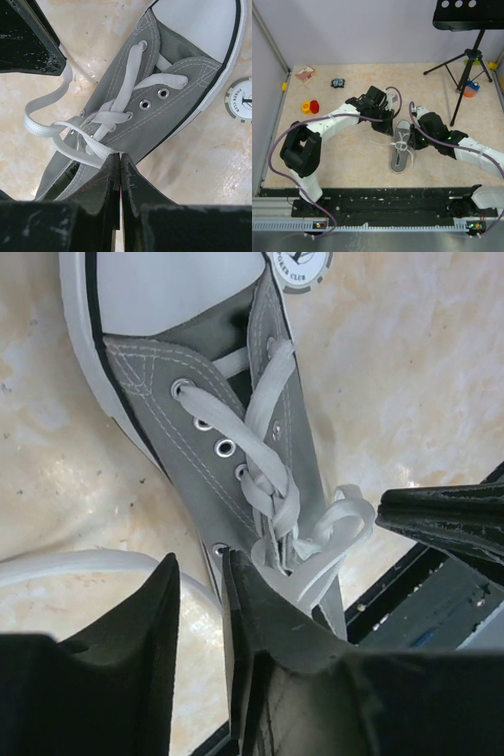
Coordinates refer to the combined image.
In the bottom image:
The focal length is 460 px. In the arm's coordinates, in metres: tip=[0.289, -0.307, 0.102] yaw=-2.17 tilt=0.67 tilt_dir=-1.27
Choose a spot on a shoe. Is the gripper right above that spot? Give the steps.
Shoe: pixel (214, 409)
Spot straight below the gripper: (127, 487)
Offset right in the picture ≈ 0.018 m
Offset up in the picture ≈ 0.045 m
Picture right, in the arm's axes = (cos(yaw), sin(yaw)) = (cos(-2.17), sin(-2.17)) = (-0.564, -0.826)
Picture up, in the arm's axes = (-sin(yaw), cos(yaw)) = (0.826, -0.564)
Move = offset right · picture right + offset up · picture up = 0.018 · (-0.564, -0.826) + 0.045 · (0.826, -0.564) = (0.027, -0.040) m
New position = tip + move = (0.289, -0.307) + (0.027, -0.040) = (0.316, -0.347) m
Length of the move = √(0.027² + (-0.040)²) = 0.048 m
Lined up (within 0.02 m)? 0.048 ≥ 0.02, so no
